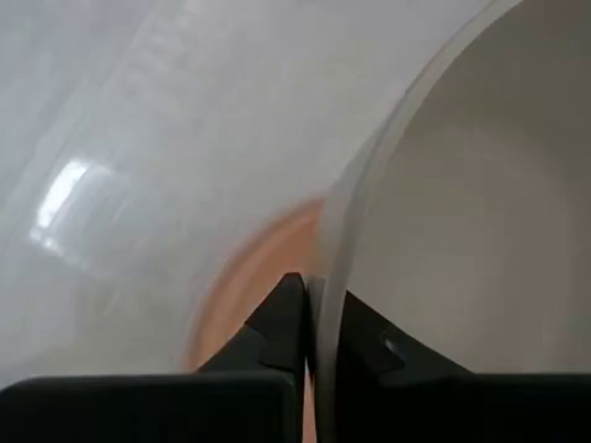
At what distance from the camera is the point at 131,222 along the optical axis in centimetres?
23.3

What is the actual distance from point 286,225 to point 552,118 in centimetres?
16.5

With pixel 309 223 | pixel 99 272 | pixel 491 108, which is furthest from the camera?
pixel 309 223

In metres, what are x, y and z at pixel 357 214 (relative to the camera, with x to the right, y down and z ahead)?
(0.012, -0.001, 0.077)

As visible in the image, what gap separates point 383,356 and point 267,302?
0.031 meters

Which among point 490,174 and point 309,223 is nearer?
point 490,174

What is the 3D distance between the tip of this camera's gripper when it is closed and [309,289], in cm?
1.3

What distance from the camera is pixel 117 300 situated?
0.738 feet

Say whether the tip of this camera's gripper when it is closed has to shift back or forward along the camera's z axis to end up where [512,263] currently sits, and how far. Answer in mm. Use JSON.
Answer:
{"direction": "forward", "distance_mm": 36}

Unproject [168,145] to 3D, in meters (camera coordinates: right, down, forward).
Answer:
(-0.080, -0.048, 0.246)

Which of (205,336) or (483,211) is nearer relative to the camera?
(483,211)

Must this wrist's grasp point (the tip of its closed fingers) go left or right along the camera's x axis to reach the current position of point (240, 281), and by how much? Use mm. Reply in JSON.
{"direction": "left", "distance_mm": 38}

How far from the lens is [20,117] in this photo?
0.219 metres

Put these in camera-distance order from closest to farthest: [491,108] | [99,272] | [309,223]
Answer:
[491,108] < [99,272] < [309,223]

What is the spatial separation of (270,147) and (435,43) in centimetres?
17.1

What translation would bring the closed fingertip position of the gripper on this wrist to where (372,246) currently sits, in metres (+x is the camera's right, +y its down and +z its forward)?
(0.020, -0.012, 0.015)

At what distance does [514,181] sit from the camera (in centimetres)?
14.0

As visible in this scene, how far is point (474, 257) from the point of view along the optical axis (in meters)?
0.141

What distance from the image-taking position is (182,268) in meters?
0.240

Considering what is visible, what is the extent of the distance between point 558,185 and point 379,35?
8.45 inches

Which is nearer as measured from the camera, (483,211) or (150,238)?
(483,211)

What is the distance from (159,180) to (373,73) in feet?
0.586

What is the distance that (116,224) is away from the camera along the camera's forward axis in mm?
230

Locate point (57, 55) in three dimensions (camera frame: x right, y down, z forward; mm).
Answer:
(-143, -99, 230)

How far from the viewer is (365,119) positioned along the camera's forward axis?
0.298 metres

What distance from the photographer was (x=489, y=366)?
0.145 meters

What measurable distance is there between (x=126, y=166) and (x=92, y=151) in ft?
0.068
